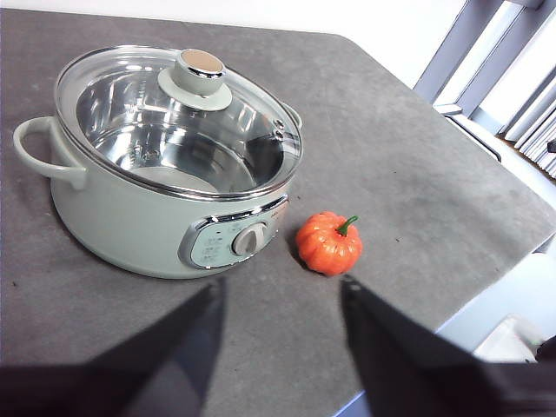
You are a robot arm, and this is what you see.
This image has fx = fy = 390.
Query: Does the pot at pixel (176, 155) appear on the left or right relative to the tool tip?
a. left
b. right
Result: a
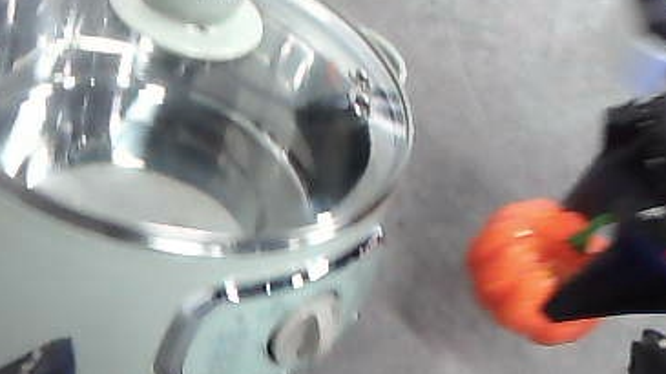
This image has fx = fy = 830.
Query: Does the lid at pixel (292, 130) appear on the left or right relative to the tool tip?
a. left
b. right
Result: a
